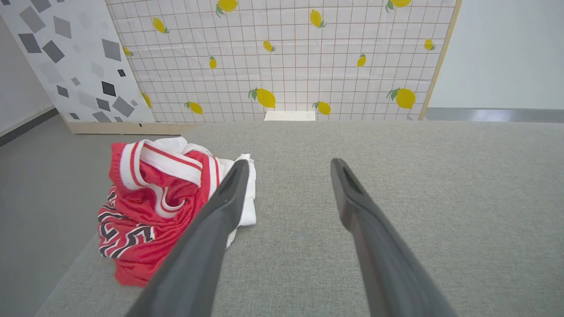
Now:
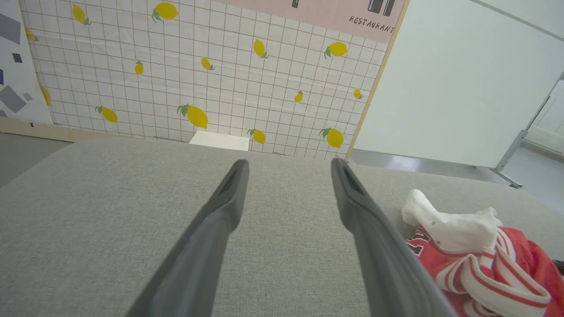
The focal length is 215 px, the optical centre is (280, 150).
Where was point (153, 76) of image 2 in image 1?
[225, 68]
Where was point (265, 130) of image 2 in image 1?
[330, 101]
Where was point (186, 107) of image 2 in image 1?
[255, 91]
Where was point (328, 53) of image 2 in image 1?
[390, 6]
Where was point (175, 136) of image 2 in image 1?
[249, 118]
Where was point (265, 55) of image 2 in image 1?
[322, 24]
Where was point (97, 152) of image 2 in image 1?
[207, 135]
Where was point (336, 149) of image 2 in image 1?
[408, 110]
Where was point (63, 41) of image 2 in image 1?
[152, 51]
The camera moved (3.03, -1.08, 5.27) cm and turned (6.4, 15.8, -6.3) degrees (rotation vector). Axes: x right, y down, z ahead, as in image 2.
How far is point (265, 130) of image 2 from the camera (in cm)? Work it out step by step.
In image 1: (330, 101)
Lens distortion: small
Corrected for the turn = (330, 101) rotated by (-6.4, -15.8, 6.3) degrees = (273, 129)
Shift in x = 273 - 265 = 8 px, too small to triangulate
Depth by eye ~ 93.4 cm
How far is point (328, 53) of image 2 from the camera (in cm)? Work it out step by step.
In image 1: (390, 6)
Lens distortion: small
Corrected for the turn = (390, 6) rotated by (-6.4, -15.8, 6.3) degrees = (330, 58)
Shift in y = 58 - 53 = 5 px, too small to triangulate
Depth by eye ~ 79.5 cm
